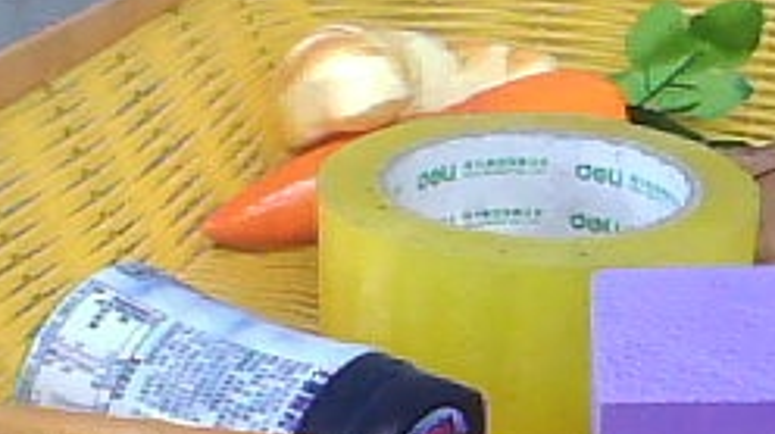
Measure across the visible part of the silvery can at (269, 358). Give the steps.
True size ≈ 8.1 cm
Edge pixels: (40, 328), (468, 384)
Size in pixels = √((468 - 40)² + (384 - 328)²) = 432 px
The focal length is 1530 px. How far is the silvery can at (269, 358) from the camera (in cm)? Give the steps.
Depth = focal length · true size / size in pixels = 1530 · 8.1 / 432 = 28.7 cm
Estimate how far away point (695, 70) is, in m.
0.519
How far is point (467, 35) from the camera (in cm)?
55.9
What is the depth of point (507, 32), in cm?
55.8
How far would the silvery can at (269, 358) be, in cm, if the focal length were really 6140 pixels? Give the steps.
Depth = focal length · true size / size in pixels = 6140 · 8.1 / 432 = 115.1 cm
